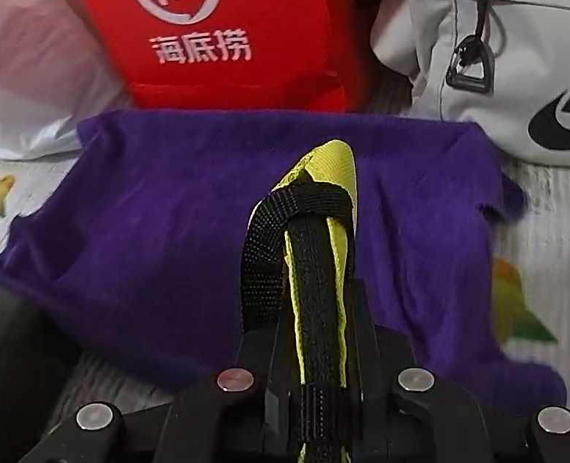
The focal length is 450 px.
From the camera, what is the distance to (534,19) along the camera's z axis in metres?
0.22

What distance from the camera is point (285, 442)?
0.248 feet

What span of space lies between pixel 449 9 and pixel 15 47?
1.228 feet

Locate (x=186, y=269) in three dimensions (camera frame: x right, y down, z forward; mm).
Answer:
(-69, 28, 315)

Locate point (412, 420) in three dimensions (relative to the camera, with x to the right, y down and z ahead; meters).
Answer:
(0.023, 0.036, 0.077)

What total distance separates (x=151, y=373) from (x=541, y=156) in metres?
0.29

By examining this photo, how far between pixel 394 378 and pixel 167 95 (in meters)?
0.37

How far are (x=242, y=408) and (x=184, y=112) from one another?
33.5 centimetres

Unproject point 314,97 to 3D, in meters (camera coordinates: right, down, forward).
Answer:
(0.022, -0.104, 0.341)

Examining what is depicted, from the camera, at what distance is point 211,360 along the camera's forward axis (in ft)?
0.87

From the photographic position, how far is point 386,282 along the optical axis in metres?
0.26

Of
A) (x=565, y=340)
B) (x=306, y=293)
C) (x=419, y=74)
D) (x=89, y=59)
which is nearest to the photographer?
(x=306, y=293)

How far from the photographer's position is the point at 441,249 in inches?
9.95

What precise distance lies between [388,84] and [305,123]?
11.4 centimetres

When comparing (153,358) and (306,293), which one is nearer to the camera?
(306,293)

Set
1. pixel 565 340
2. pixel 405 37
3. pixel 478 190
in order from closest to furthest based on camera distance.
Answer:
1. pixel 565 340
2. pixel 478 190
3. pixel 405 37

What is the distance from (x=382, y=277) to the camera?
0.874 ft

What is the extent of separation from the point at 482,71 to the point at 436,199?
0.300ft

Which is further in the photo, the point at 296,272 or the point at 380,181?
the point at 380,181

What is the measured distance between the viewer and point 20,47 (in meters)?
0.34

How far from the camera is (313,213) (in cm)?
10.6

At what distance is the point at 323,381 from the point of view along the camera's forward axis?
8.8 centimetres

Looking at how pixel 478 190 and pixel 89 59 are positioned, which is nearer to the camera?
pixel 478 190
